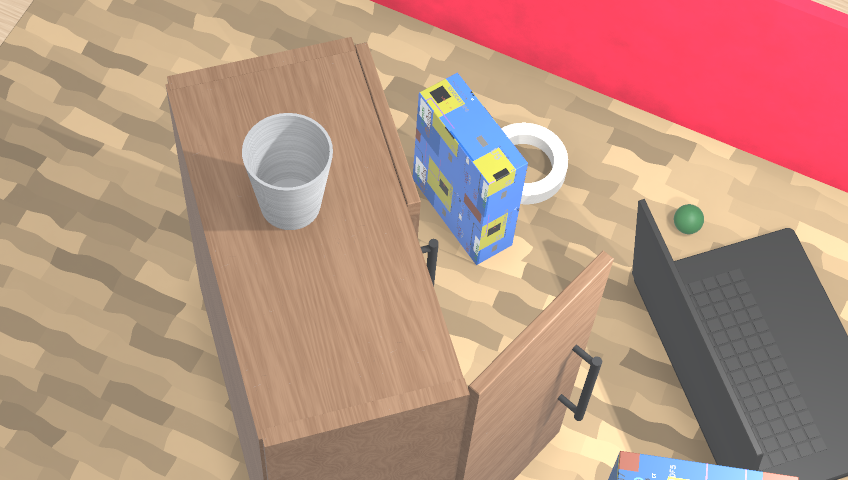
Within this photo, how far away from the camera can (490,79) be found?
225.6cm

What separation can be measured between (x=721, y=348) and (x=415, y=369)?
25.63 inches

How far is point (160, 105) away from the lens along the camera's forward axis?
7.257ft

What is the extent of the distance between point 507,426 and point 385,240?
0.880 feet

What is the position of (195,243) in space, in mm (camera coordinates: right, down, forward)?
(-266, 4, 1893)

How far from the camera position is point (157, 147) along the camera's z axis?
7.152ft

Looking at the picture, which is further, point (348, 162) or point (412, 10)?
point (412, 10)

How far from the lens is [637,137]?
222.1cm

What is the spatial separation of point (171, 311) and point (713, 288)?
69.7 centimetres

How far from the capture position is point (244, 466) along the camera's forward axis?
6.466 feet

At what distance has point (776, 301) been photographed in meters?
2.097

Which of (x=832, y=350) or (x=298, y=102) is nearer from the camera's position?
(x=298, y=102)

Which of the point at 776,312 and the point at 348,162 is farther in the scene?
the point at 776,312

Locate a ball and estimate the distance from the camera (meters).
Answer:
(688, 219), 2.121 meters

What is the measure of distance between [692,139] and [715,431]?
464 mm

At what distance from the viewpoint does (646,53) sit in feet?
7.005

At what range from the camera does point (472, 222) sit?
2.048m

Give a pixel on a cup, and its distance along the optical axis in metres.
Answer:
[287,164], 1.606 metres

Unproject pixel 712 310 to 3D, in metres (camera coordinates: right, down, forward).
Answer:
(0.371, 0.091, 2.085)
